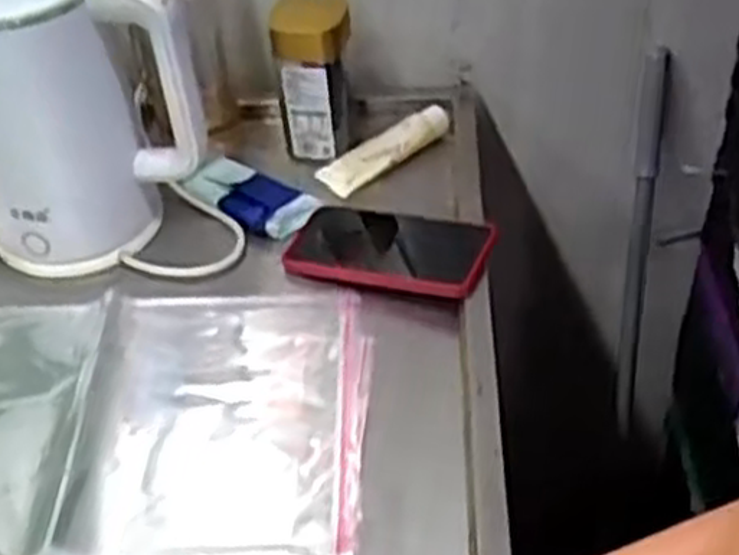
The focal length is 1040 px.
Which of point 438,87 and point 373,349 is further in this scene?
point 438,87

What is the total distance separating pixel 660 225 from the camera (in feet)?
3.570

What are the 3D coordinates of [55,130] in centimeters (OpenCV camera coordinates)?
(-23.9, -11.2, 78.5)

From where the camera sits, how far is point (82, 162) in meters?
0.814

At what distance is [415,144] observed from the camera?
94.2cm

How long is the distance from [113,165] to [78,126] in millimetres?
48

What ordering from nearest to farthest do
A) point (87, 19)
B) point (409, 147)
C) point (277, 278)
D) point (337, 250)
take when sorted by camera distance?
point (87, 19)
point (277, 278)
point (409, 147)
point (337, 250)

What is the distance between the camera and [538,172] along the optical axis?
1028 millimetres

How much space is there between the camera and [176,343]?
2.613 feet

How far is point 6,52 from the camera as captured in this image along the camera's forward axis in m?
0.731

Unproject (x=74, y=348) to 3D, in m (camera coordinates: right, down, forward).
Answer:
(-0.229, 0.055, 0.803)

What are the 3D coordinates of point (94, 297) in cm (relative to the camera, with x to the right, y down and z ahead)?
(-21.9, 1.6, 82.6)

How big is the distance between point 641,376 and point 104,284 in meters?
0.661

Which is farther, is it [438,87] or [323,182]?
[438,87]

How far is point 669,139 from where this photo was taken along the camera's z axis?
1006 mm

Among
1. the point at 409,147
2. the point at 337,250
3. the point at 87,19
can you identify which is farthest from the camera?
the point at 337,250

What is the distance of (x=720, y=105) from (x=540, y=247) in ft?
0.748

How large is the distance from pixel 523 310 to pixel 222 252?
1.303 ft

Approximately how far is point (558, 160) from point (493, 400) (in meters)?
0.388

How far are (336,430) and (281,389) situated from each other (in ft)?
0.184

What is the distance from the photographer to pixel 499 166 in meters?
1.048

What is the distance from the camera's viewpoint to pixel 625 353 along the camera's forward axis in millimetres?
1209

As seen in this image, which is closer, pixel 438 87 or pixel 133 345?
pixel 133 345
